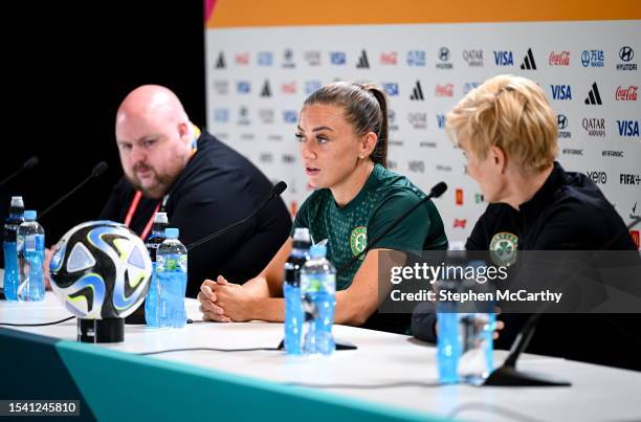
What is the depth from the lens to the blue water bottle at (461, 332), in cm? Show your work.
Edges: (465, 279), (468, 383)
Real span across the line of sight ≈ 22.4 cm
Span in pixels = √((468 - 465)² + (383 - 279)²) = 104 px
Focal length ≈ 2010 px
Depth = focal length · real span / span in pixels = 2010 · 22.4 / 104 = 432.9 cm
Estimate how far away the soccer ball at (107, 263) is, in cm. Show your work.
Edges: (49, 269), (152, 269)
Real span across the line of sight ≈ 25.7 cm
Span in pixels = 152 - 49 = 103 px
Depth = focal length · real span / span in pixels = 2010 · 25.7 / 103 = 501.5 cm
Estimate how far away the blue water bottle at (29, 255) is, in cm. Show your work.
Edges: (30, 209), (32, 300)
Real span across the line of sight ≈ 30.4 cm
Span in pixels = √((32 - 30)² + (300 - 209)²) = 91 px
Depth = focal length · real span / span in pixels = 2010 · 30.4 / 91 = 671.5 cm
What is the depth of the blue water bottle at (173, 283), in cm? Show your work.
Edges: (171, 228), (171, 327)
Real span across the line of sight ≈ 28.0 cm
Span in pixels = 327 - 228 = 99 px
Depth = focal length · real span / span in pixels = 2010 · 28.0 / 99 = 568.5 cm
